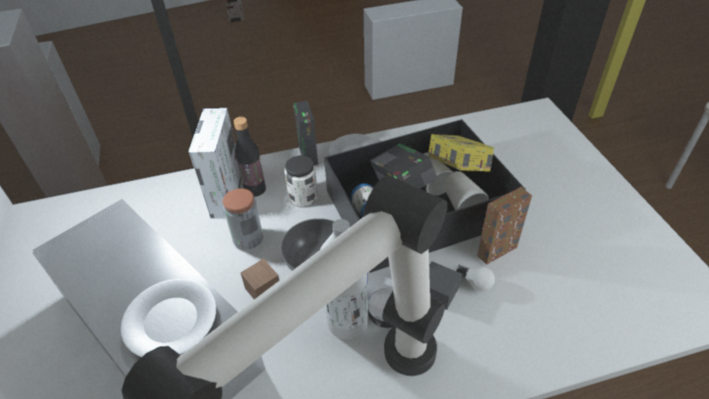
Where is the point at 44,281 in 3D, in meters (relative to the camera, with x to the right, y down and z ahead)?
(-0.734, 0.192, 1.268)

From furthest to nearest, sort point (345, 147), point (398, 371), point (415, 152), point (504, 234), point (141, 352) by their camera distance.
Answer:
point (345, 147) > point (415, 152) > point (504, 234) > point (398, 371) > point (141, 352)

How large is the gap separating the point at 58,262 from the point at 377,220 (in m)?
0.74

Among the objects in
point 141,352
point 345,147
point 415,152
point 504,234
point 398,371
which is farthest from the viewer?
point 345,147

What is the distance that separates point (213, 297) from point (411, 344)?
0.39 meters

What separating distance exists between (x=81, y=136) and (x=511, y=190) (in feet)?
5.99

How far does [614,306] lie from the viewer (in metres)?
1.18

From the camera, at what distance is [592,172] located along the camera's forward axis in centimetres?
147.9

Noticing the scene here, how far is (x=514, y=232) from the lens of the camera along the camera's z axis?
1239 millimetres

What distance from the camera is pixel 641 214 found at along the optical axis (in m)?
1.37

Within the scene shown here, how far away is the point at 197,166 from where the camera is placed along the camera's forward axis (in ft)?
4.16

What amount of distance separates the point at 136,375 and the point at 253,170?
79.7 centimetres

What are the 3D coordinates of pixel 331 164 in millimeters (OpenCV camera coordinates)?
(-60, -91, 1393)

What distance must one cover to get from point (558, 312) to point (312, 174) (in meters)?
0.66

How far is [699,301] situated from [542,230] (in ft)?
1.19

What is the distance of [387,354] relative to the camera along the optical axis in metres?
1.07

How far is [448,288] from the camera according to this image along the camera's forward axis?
3.801ft

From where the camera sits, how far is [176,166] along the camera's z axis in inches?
108.35

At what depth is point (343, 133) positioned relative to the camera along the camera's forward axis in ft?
9.54

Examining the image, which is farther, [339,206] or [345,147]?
[345,147]

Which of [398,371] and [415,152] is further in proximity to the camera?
[415,152]

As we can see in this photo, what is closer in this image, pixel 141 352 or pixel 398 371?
pixel 141 352

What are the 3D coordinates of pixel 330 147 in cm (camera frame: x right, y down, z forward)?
(-6.9, -15.2, 155.8)
